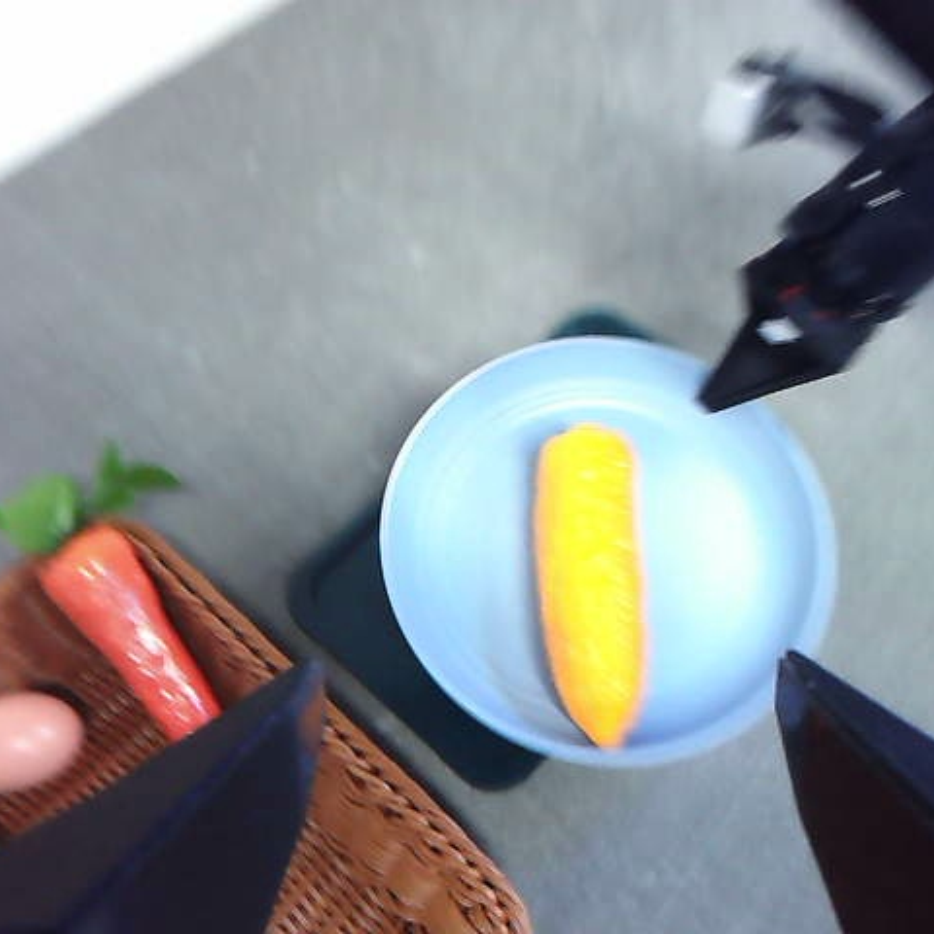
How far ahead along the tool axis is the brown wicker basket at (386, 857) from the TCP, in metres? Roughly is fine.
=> about 0.19 metres
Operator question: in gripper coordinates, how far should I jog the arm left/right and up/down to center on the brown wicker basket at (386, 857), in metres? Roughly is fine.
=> 0.07 metres to the left and 0.22 metres down
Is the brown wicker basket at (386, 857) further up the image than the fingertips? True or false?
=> false
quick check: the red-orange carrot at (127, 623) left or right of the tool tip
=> left
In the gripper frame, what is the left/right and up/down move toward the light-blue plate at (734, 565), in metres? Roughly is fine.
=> 0.09 metres to the right and 0.13 metres down
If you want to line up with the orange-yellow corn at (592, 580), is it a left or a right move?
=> right
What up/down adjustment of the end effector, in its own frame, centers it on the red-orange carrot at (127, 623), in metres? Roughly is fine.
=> 0.14 metres down
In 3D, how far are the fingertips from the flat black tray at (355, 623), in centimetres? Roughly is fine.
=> about 36 centimetres
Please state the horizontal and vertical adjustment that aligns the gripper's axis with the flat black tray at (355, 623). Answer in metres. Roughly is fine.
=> 0.11 metres to the left and 0.17 metres down
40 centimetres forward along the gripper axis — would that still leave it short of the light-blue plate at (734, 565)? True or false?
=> false
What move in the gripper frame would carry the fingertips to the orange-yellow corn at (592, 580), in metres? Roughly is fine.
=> 0.02 metres to the right, 0.11 metres down and 0.25 metres forward
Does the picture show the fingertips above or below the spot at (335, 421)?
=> below
